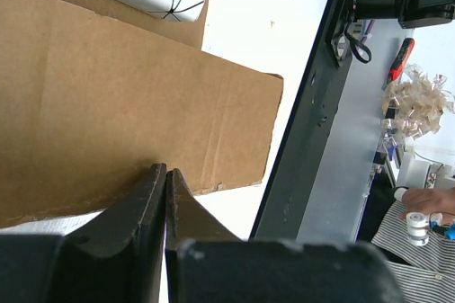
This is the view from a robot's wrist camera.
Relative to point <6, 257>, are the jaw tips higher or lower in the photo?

Higher

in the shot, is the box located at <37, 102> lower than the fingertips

No

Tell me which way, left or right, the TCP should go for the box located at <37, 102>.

Left

